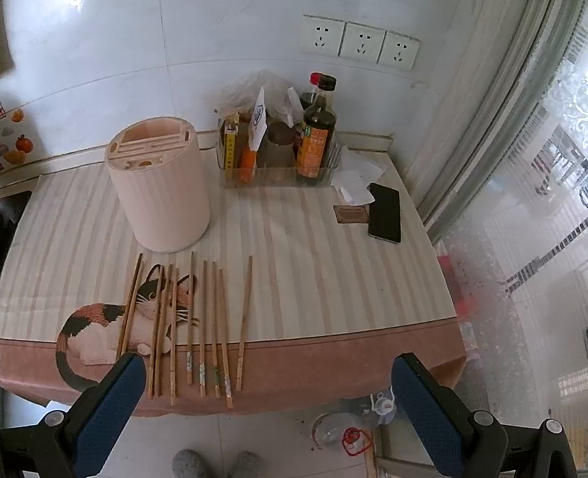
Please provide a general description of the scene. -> The view looks down on a wood-patterned surface set against a pale tiled wall that has power outlets near the top. Several thin sticks lie side by side near the front edge, with a pink container behind them and a clear bin of bottles and packets against the wall. A dark, phone-like rectangular object rests on the right, and two dark gripper fingers enter from the bottom corners.
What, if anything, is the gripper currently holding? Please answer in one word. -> Nothing.
Let me know the depth of pixel column 144, row 81. -> 0.502m.
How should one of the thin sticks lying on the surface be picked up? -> Grip a single stick gently near its middle, with the fingers closing across its narrow width, so that its neighbours are not disturbed.
Camera-to-phone seen at column 384, row 211 range? -> 0.635m.
